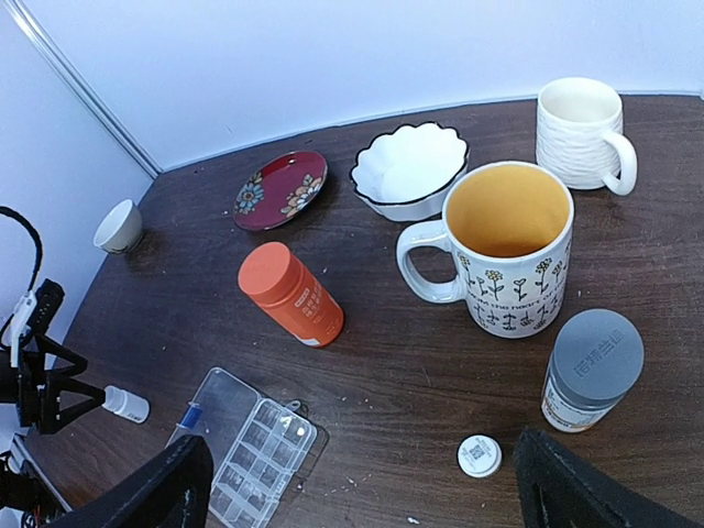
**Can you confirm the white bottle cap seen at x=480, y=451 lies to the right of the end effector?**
Yep.

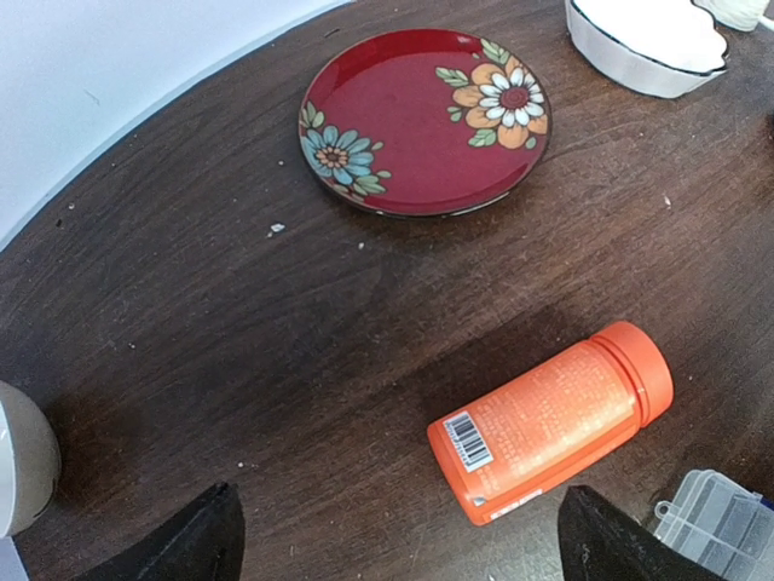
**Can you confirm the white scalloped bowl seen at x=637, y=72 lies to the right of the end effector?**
Yep.

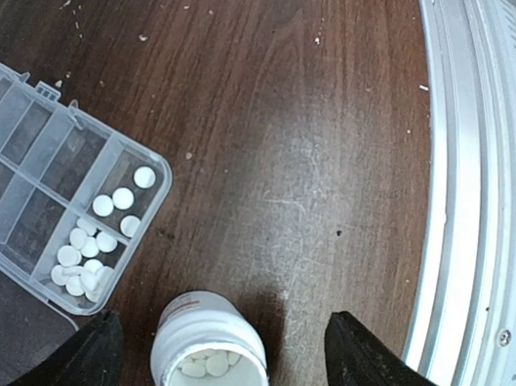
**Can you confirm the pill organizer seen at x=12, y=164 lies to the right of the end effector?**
Nope.

